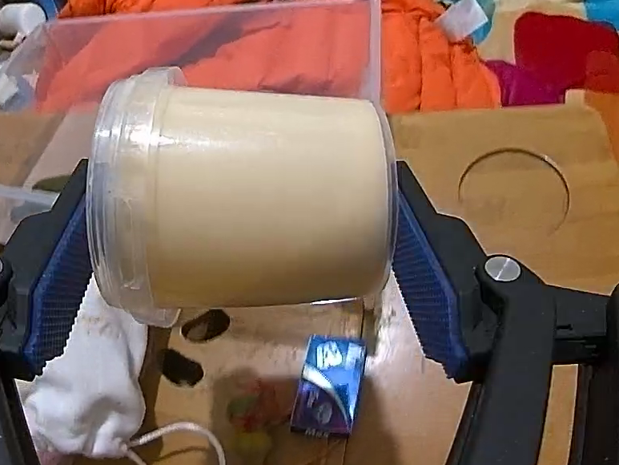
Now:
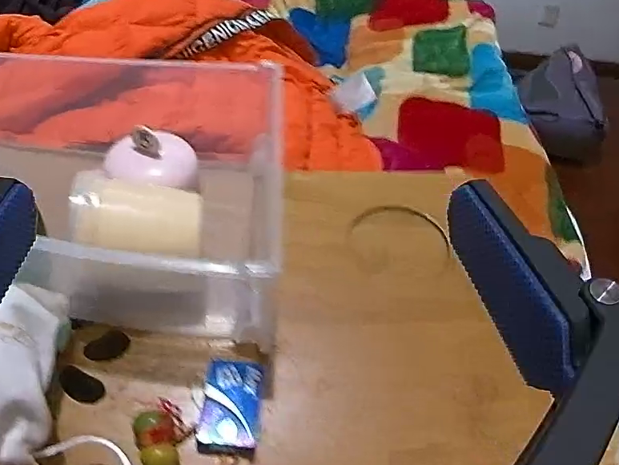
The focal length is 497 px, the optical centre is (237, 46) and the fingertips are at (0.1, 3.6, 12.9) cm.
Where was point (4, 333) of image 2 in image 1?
[90, 326]
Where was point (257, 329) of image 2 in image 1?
[360, 300]
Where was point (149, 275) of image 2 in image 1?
[246, 245]
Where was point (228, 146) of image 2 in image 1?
[330, 91]
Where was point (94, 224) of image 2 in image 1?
[185, 198]
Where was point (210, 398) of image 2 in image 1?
[307, 380]
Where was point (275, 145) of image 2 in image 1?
[377, 86]
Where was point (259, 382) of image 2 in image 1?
[359, 359]
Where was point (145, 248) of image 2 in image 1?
[241, 214]
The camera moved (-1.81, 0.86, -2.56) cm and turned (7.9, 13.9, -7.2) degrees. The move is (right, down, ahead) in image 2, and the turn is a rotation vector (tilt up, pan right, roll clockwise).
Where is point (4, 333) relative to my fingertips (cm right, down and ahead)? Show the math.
In image 1: (90, 326)
Lens distortion: too large to triangulate
Depth ≈ 16.1 cm
Right of the camera ≈ -9.5 cm
Down from the camera ≈ 11.7 cm
Offset = (right, down, depth) - fingertips = (-9.5, 11.7, 16.1) - (0.1, 3.6, 12.9) = (-9.6, 8.1, 3.2) cm
Is that point where the fingertips would close? no
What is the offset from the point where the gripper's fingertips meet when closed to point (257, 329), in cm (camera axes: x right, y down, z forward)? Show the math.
In image 1: (360, 300)
Lens distortion: large, but it has little effect on this depth
With the camera's turn undone = (360, 300) rotated by (-7.9, -13.9, 7.2) degrees = (203, 393)
Parallax in y = 393 - 329 = 64 px
Pixels from centre = 393 - 46 = 347 px
Depth = (focal length * move down - pixels from centre * move ahead) / parallax = (497 * 0.86 - 347 * (-2.56)) / 64 = (427.42 - (-888.32)) / 64 = 1315.74 / 64 = 20.6 cm
Right of the camera ≈ 0.9 cm
Down from the camera ≈ 13.3 cm
Offset = (right, down, depth) - fingertips = (0.9, 13.3, 20.6) - (0.1, 3.6, 12.9) = (0.8, 9.7, 7.7) cm
Is that point where the fingertips would close? no
